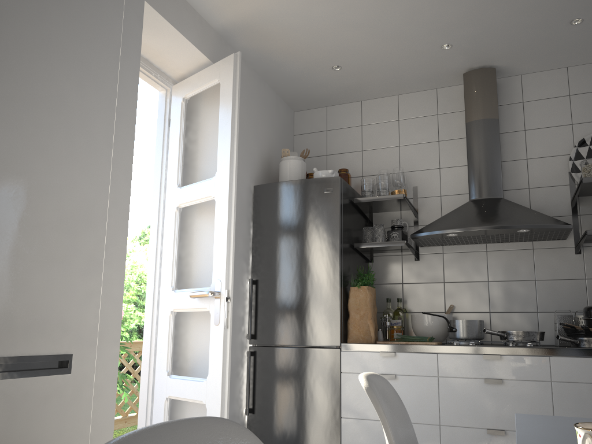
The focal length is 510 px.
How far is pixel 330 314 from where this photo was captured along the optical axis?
2.88 metres

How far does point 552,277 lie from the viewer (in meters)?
3.08

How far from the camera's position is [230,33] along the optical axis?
2938 mm

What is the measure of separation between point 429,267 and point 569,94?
4.56ft

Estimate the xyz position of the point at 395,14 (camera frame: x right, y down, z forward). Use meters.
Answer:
(0.53, -1.22, 2.74)

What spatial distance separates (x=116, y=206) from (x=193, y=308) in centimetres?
130

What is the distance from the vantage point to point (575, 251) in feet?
10.0

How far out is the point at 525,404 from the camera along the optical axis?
2446 millimetres

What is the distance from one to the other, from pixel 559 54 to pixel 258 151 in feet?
6.35

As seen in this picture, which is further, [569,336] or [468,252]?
[468,252]

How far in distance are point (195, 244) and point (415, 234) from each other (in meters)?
1.30

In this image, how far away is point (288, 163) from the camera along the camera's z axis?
327 cm

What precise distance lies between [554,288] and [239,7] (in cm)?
242

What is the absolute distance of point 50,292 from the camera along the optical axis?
1141mm

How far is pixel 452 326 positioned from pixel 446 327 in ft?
0.36

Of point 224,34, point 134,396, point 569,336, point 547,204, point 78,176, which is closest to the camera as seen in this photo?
point 78,176

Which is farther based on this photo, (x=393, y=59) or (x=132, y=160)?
(x=393, y=59)

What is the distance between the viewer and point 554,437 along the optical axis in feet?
3.77

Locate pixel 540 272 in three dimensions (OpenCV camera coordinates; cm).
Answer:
(148, 19, 311)

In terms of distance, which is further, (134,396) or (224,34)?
(134,396)

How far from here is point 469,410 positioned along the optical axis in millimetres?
2534

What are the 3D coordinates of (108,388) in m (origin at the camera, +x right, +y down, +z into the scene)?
(-0.47, 0.37, 1.29)

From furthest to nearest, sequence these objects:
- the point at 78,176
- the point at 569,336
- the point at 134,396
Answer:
the point at 134,396
the point at 569,336
the point at 78,176
